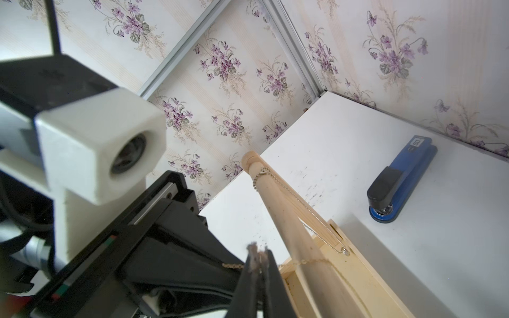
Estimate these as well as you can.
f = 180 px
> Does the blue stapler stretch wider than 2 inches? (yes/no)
yes
